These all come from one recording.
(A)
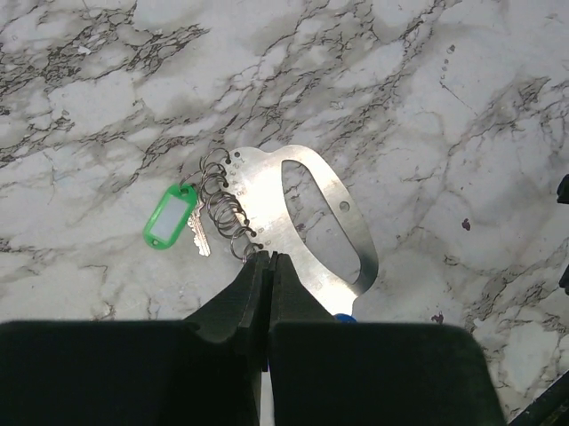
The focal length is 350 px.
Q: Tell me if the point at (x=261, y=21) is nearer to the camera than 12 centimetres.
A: No
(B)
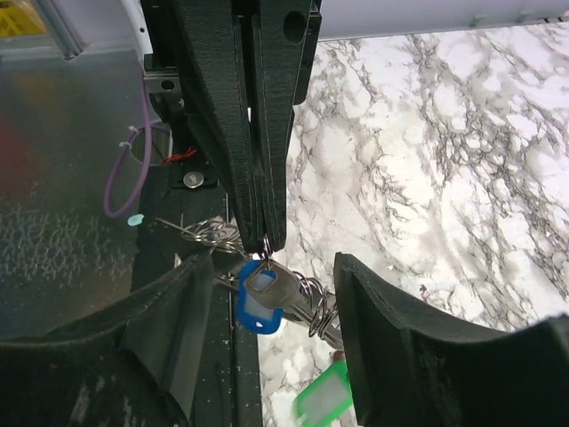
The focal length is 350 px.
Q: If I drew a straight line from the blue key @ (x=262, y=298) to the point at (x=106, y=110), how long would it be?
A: Approx. 59.3 centimetres
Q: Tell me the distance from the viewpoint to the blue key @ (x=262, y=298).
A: Approx. 14.2 centimetres
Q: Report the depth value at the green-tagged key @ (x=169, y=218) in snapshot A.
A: Approx. 24.1 centimetres
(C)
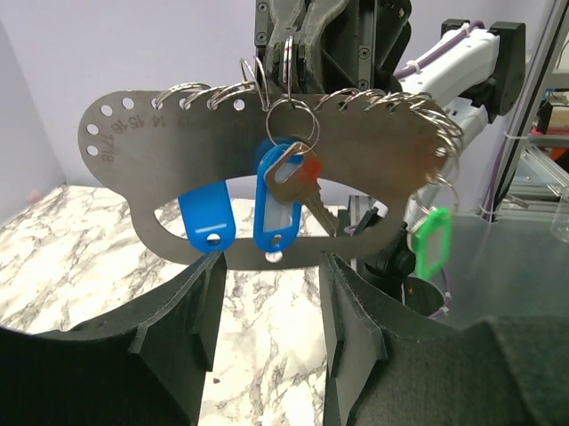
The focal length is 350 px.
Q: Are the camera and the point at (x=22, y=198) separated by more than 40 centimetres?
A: Yes
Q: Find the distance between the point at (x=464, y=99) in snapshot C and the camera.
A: Approx. 45.2 centimetres
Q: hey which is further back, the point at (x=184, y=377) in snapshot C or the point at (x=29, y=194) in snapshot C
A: The point at (x=29, y=194) in snapshot C
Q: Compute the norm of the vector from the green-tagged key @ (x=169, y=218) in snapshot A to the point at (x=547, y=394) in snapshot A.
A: Approx. 31.5 centimetres
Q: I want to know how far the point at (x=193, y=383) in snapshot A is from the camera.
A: Approx. 4.0 centimetres
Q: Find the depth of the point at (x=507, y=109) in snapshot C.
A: Approx. 46.5 centimetres
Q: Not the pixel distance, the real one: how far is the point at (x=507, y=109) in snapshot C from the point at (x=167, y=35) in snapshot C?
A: Approx. 61.5 centimetres
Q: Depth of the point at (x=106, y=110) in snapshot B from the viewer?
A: Approx. 60.2 centimetres
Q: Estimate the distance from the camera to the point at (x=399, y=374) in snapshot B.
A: Approx. 6.5 centimetres
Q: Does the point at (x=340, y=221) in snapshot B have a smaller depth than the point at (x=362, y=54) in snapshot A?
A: No
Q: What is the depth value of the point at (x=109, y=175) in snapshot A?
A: Approx. 24.0 centimetres
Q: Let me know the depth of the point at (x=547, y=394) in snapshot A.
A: Approx. 26.7 centimetres
